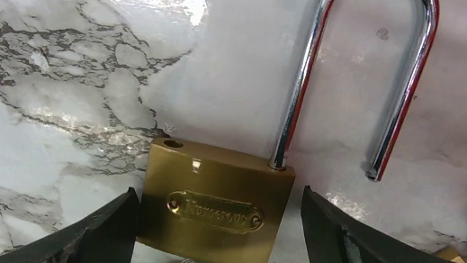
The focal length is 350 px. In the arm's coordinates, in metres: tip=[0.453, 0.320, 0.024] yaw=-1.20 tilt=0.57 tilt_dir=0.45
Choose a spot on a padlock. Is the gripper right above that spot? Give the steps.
Padlock: pixel (214, 201)
Where the gripper would land: (219, 200)
Error right in the picture ≈ 0.000 m
Error up in the picture ≈ 0.005 m
Picture right, in the arm's axes = (cos(yaw), sin(yaw)) = (cos(-1.20), sin(-1.20)) = (0.362, -0.932)
Picture up, in the arm's axes = (-sin(yaw), cos(yaw)) = (0.932, 0.362)
Move = error right · picture right + error up · picture up = 0.000 · (0.362, -0.932) + 0.005 · (0.932, 0.362) = (0.005, 0.002) m
New position = tip + move = (0.453, 0.320) + (0.005, 0.002) = (0.458, 0.322) m
Length of the move = √(0.005² + 0.002²) = 0.005 m
Lined up (within 0.02 m)? 0.005 < 0.02, so yes
